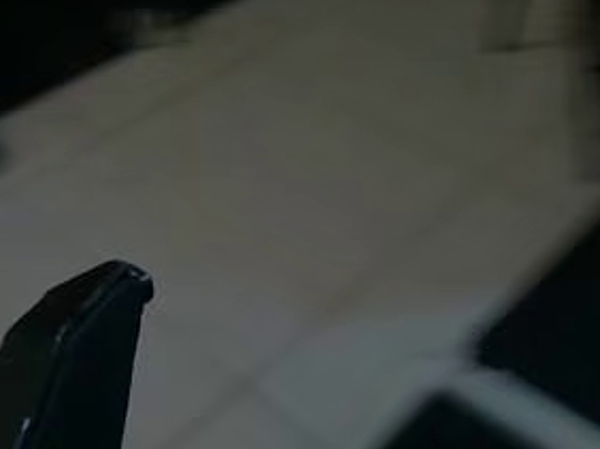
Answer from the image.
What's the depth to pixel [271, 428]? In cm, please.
103.2

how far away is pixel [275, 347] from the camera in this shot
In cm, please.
111.5

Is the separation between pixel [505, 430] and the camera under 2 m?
Yes

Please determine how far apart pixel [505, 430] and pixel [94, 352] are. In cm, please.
96.6

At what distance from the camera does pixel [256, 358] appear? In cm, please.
110.5

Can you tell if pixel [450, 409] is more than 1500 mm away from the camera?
No

